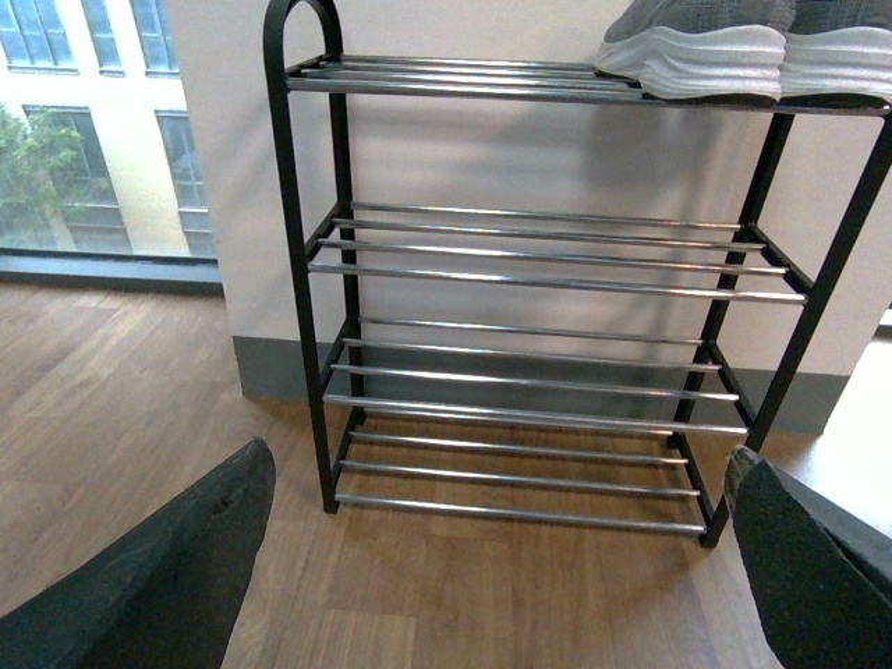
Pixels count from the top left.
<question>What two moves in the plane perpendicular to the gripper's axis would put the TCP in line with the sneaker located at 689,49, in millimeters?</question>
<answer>Right 153 mm / up 55 mm.</answer>
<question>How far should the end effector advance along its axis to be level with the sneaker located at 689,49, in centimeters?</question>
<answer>About 33.5 cm.</answer>
